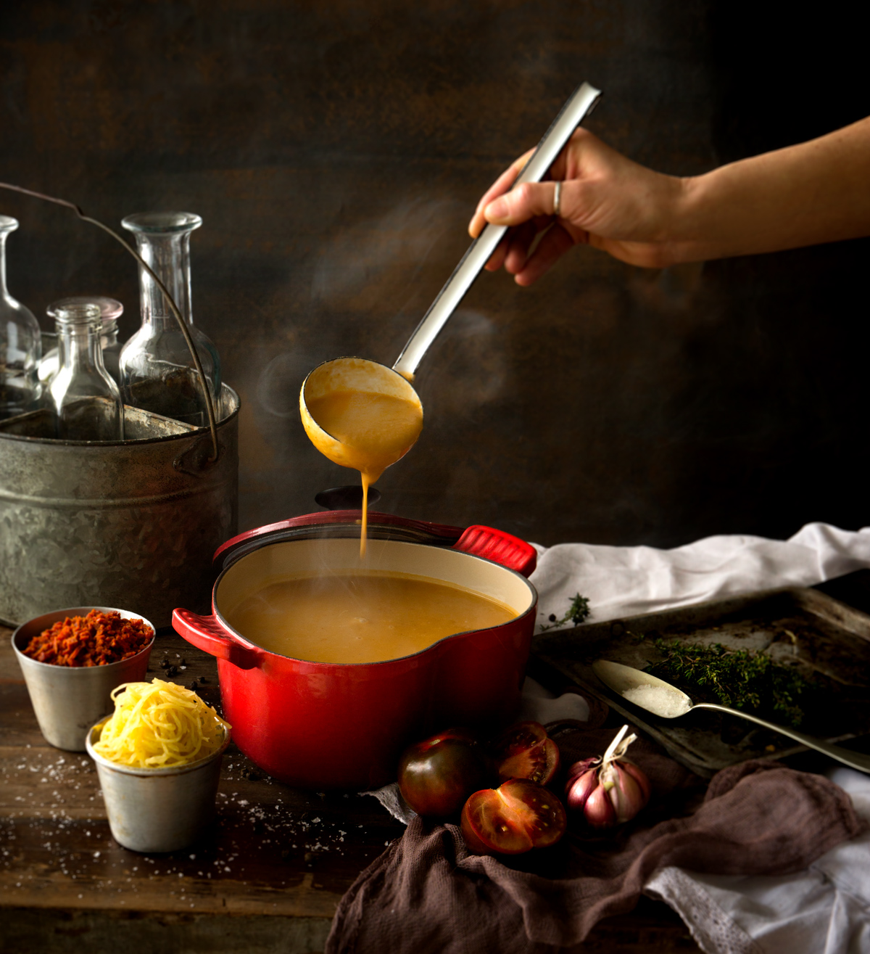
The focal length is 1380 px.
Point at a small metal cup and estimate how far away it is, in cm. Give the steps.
Pixel: (157, 799)
Edges: (104, 796), (212, 803)
Size in the image = sqrt((212 - 104)**2 + (803 - 796)**2) = 108 px
Physical size ~ 6.6 cm
Depth = focal length * physical size / size in the image = 1380 * 6.6 / 108 = 84.3 cm
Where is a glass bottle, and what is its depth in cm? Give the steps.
Pixel: (160, 330)
Edges: (160, 212), (172, 416)
Size in the image = sqrt((172 - 160)**2 + (416 - 212)**2) = 204 px
Physical size ~ 16.2 cm
Depth = focal length * physical size / size in the image = 1380 * 16.2 / 204 = 109.6 cm
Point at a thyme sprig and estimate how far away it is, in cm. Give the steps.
Pixel: (734, 678)
Edges: (655, 646), (799, 697)
Size in the image = sqrt((799 - 655)**2 + (697 - 646)**2) = 153 px
Physical size ~ 11.0 cm
Depth = focal length * physical size / size in the image = 1380 * 11.0 / 153 = 99.2 cm
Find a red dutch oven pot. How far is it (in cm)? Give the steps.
Pixel: (375, 693)
Edges: (221, 688), (536, 602)
Size in the image = sqrt((536 - 221)**2 + (688 - 602)**2) = 327 px
Physical size ~ 21.4 cm
Depth = focal length * physical size / size in the image = 1380 * 21.4 / 327 = 90.3 cm
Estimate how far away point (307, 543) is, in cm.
105.0
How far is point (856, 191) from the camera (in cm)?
125.2
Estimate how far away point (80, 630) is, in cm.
93.4
